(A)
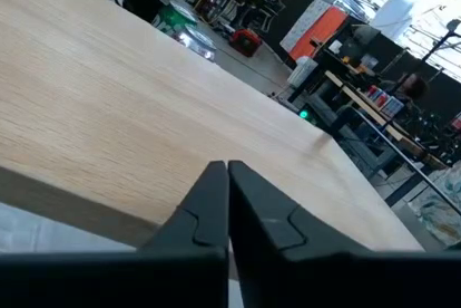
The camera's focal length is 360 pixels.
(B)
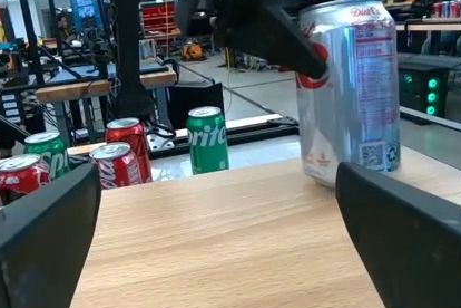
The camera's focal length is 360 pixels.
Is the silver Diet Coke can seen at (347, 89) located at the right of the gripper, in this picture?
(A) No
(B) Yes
(B) Yes

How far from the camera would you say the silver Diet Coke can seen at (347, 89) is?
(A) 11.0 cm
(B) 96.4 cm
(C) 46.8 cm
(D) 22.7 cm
(D) 22.7 cm

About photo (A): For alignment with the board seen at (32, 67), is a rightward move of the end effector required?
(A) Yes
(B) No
(B) No

